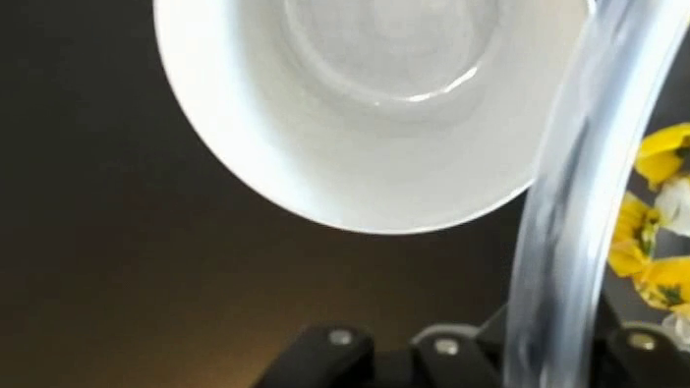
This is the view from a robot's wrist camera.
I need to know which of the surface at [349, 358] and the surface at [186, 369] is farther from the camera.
The surface at [186, 369] is deeper.
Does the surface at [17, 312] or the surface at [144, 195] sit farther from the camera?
The farther one is the surface at [17, 312].
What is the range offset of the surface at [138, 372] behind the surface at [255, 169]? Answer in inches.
Around 7.5 inches deeper.
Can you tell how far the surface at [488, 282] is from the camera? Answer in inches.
It's roughly 16.2 inches from the lens.
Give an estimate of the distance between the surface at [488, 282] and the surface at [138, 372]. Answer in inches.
roughly 10.2 inches
